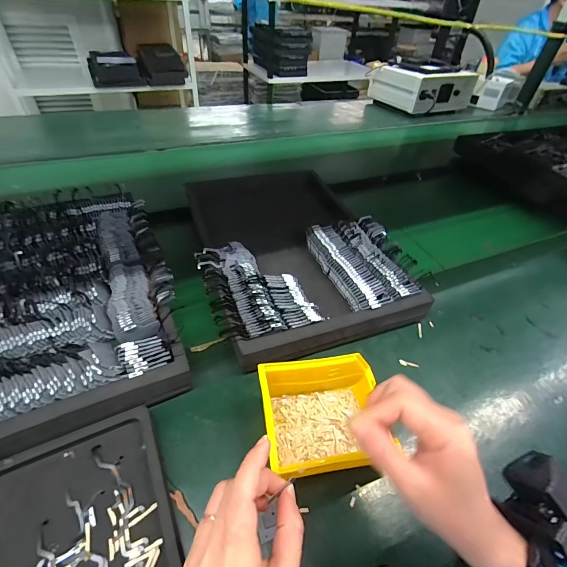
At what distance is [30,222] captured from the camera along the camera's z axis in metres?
0.52

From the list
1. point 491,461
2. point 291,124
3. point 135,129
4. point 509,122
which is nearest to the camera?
point 491,461

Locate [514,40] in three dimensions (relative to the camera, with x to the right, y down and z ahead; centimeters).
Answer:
(103.5, -109.1, 142.2)

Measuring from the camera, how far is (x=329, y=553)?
30.0 cm

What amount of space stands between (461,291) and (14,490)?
24.76 inches

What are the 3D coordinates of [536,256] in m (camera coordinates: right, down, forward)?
(0.456, -0.048, 0.570)

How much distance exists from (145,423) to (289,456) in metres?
0.16

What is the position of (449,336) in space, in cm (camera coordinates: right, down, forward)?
(25.0, 7.9, 47.7)

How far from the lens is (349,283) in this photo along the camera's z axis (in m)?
0.48

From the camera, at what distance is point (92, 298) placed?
1.418 ft

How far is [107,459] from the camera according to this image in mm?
321

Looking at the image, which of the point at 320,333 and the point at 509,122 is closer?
the point at 320,333

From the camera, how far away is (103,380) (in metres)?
0.35

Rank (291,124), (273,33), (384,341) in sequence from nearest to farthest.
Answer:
(384,341), (273,33), (291,124)

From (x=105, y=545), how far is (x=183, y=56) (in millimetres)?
2714

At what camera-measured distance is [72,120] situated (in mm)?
1618

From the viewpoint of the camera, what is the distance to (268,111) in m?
2.13

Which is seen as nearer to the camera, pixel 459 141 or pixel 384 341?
pixel 384 341

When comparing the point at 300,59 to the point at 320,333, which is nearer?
the point at 320,333

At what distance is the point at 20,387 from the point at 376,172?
1299 millimetres

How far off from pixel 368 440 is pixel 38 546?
0.30 meters

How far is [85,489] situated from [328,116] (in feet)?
7.48

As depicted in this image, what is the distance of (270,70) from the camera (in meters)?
2.07
